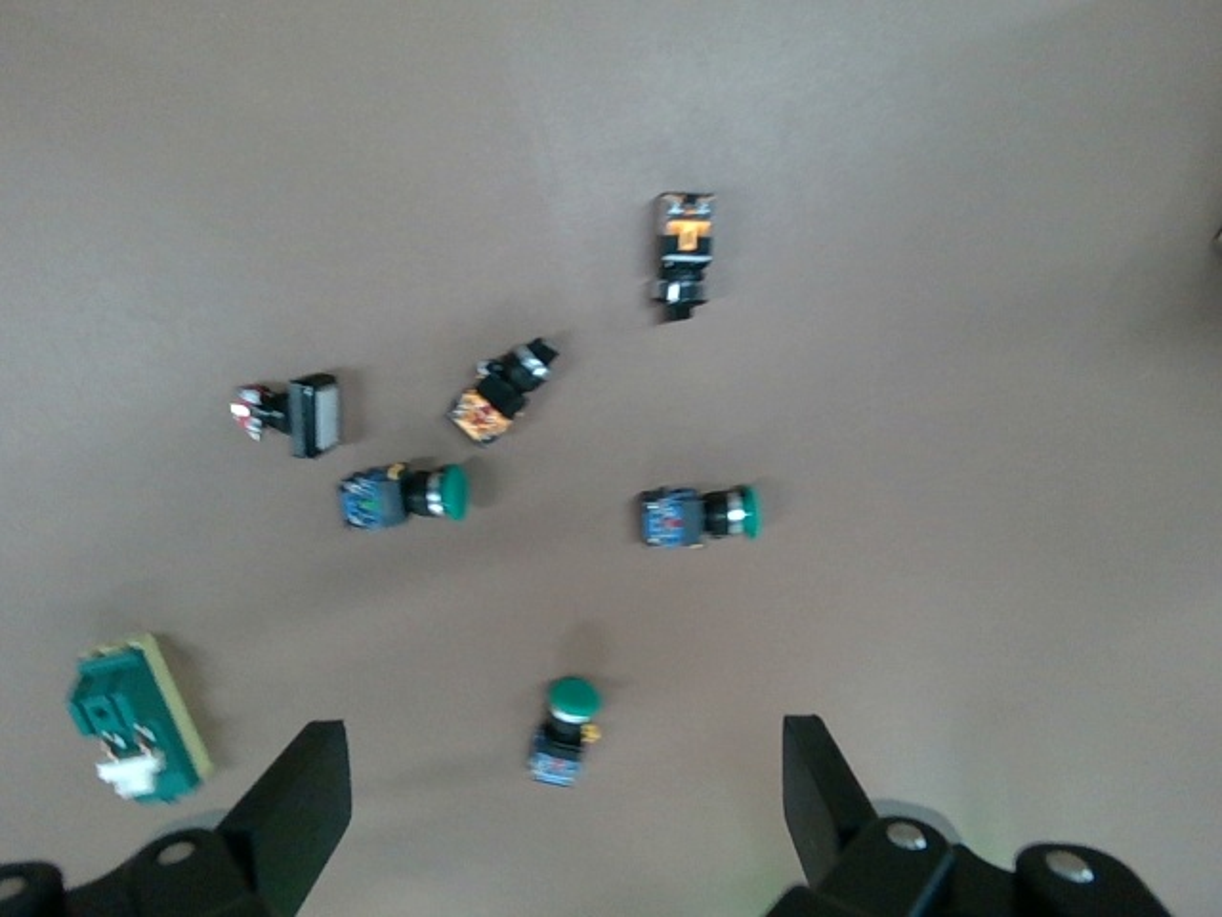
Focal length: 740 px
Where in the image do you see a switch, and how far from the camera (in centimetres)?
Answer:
(136,723), 50.2 centimetres
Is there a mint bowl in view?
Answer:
No
